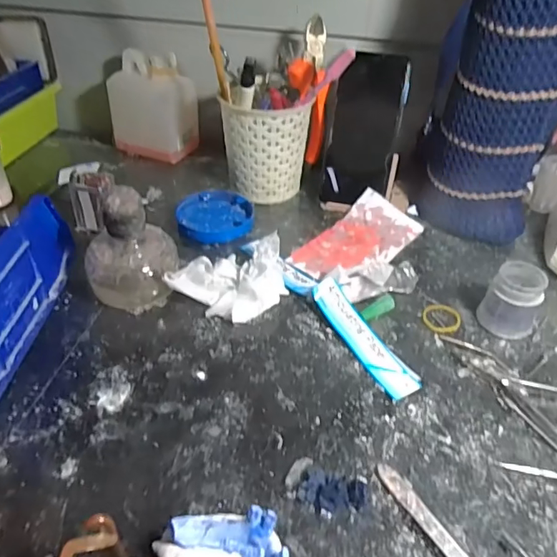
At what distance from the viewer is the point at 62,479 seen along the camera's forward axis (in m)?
0.30

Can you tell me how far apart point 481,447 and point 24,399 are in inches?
12.44

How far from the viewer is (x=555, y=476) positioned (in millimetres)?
312

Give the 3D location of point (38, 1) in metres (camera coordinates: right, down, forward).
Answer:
(-0.291, -0.336, 0.593)

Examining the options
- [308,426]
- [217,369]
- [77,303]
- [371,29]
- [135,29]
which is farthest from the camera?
[135,29]

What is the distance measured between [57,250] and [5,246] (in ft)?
0.25

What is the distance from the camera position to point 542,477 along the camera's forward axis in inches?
12.27

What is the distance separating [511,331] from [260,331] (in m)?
0.21

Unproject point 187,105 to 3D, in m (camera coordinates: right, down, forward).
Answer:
(-0.111, -0.211, 0.596)

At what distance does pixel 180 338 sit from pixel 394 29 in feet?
1.35

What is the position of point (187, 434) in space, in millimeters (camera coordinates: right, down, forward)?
(-61, 105, 328)

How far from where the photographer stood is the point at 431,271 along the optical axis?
1.541 feet

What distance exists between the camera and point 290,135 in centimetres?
50.2

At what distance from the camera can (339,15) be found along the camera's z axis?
53.7cm

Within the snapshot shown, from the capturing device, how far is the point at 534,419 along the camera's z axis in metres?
0.34

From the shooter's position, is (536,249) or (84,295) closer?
(84,295)

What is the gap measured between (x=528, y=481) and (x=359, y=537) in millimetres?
117

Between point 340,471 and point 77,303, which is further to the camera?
point 77,303

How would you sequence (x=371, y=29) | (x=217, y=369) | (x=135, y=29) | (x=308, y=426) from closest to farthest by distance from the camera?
(x=308, y=426) → (x=217, y=369) → (x=371, y=29) → (x=135, y=29)

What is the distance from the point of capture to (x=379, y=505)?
295mm

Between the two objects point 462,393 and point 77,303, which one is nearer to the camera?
point 462,393

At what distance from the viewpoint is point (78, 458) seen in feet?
1.02
